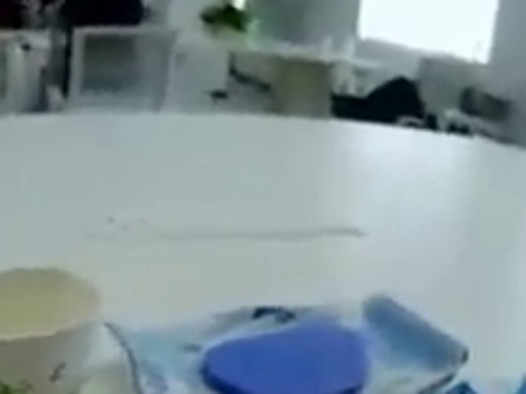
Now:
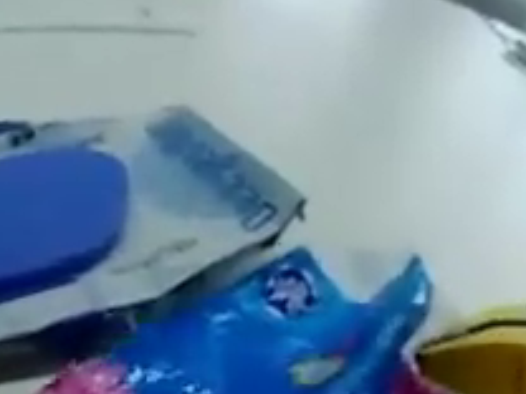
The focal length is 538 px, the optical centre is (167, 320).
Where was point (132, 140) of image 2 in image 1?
[356, 317]
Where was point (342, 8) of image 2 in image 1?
[460, 187]
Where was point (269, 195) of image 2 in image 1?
[446, 349]
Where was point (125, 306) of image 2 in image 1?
out of view
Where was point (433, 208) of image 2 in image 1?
out of view
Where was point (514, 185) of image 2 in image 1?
out of view
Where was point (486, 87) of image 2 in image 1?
out of view
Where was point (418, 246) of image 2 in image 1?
out of view
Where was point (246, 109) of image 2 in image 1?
[414, 290]
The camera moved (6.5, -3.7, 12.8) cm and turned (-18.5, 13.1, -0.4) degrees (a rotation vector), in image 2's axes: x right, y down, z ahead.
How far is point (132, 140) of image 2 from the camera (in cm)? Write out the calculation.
Same point in image 1: (356, 317)
Lens distortion: too large to triangulate
Depth ≈ 24.0 cm
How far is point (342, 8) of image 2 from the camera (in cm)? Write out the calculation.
Same point in image 1: (460, 187)
Lens distortion: too large to triangulate
Depth ≈ 57.2 cm
